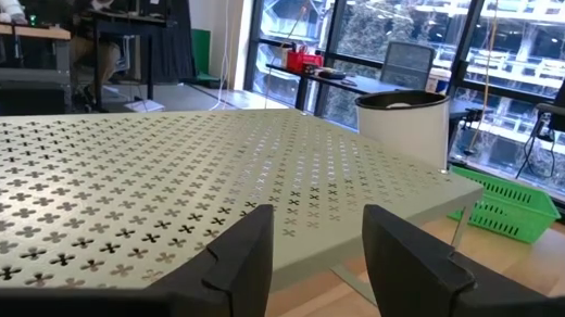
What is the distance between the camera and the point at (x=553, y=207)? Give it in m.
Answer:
0.515 meters
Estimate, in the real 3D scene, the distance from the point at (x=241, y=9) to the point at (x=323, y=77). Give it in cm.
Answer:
282.6 centimeters
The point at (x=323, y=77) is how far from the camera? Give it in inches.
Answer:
99.4 inches
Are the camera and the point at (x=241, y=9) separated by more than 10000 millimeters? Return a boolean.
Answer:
False
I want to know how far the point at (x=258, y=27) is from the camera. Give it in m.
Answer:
4.873 meters
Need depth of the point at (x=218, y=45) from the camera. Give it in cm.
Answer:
513.2 centimeters
